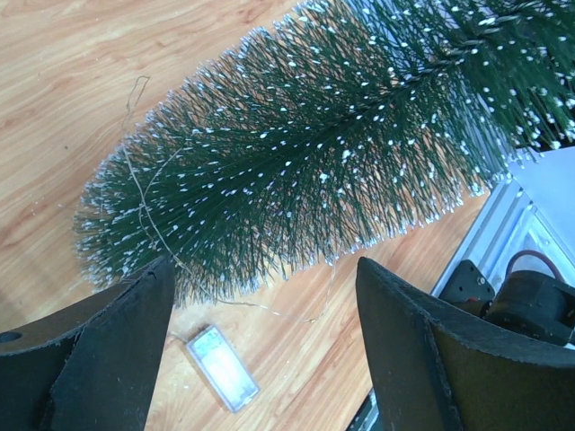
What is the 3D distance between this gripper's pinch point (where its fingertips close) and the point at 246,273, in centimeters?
5.0

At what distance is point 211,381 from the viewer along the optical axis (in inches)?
13.74

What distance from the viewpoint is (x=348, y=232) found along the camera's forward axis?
0.176 m

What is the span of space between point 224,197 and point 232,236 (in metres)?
0.020

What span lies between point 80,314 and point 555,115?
148 millimetres

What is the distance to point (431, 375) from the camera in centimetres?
8.3

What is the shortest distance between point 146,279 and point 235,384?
0.279 meters

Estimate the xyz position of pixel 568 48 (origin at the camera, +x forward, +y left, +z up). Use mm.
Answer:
(117, -82, 49)

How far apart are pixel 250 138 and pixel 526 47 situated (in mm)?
102

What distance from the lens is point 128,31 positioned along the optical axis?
16.05 inches

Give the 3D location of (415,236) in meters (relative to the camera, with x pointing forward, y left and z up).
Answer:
(0.529, -0.171, -0.028)

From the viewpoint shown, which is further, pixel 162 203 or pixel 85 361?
pixel 162 203

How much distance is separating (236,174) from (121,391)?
0.357 feet

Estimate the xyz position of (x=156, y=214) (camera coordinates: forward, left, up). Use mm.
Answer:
(199, 68, 1)

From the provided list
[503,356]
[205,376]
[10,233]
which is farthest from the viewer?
[205,376]

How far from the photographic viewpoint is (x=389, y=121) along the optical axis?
0.149 m

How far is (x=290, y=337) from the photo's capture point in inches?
16.04

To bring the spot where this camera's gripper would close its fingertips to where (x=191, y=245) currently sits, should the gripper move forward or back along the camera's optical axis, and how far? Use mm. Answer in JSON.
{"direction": "forward", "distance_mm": 47}

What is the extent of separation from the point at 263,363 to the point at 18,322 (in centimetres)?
22.0

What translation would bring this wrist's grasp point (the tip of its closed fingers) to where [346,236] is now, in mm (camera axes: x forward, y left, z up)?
(28, -35, 9)

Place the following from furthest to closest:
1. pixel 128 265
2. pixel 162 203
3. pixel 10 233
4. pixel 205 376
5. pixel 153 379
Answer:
pixel 205 376, pixel 10 233, pixel 128 265, pixel 162 203, pixel 153 379

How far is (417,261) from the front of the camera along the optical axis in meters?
0.522

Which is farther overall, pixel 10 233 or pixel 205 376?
pixel 205 376

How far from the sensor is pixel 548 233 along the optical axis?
0.684 m

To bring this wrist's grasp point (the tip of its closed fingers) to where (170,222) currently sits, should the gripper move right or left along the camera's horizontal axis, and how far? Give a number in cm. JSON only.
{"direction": "left", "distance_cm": 5.1}

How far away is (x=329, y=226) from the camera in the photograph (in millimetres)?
176

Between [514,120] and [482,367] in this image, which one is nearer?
[482,367]
